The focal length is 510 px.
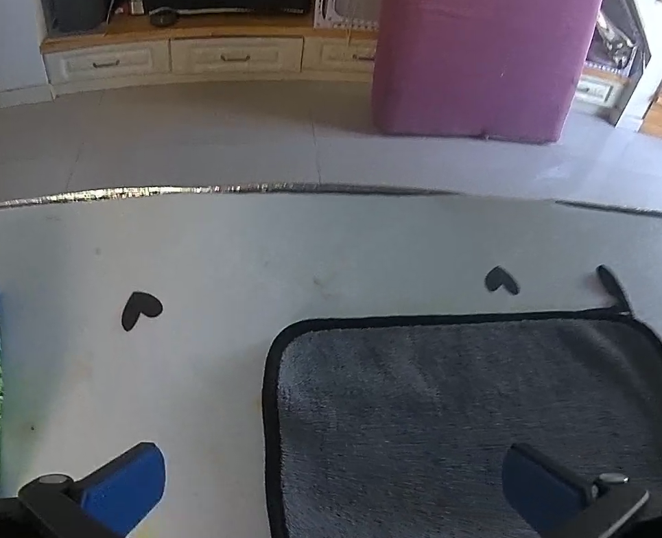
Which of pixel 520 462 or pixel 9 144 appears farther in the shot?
pixel 9 144

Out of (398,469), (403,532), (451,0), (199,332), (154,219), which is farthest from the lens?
(451,0)

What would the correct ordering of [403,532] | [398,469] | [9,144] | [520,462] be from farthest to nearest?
[9,144] → [398,469] → [403,532] → [520,462]

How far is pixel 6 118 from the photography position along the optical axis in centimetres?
170.0

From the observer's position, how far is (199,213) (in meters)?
0.387

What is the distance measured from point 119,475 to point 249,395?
0.622 feet

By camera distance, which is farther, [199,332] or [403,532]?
[199,332]

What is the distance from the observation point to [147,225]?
0.374 metres

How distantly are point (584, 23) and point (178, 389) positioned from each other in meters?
1.856

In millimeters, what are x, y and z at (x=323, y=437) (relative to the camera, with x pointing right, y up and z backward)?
(-4, -92, -271)

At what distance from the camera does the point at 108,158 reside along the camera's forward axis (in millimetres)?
1565

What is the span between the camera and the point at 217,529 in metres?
0.243

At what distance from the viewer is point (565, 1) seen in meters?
1.459

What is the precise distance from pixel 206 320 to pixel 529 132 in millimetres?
1830

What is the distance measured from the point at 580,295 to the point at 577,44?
1.627 m

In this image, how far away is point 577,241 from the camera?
0.418 m

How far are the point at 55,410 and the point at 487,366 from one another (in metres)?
0.276

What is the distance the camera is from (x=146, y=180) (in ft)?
4.952

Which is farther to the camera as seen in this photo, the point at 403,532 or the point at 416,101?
the point at 416,101

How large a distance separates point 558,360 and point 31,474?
0.348 metres

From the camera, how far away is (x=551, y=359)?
1.069 ft

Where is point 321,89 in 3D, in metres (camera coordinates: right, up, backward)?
(-0.037, 0.705, -1.922)

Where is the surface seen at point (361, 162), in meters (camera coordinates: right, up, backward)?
(0.100, 0.349, -1.660)
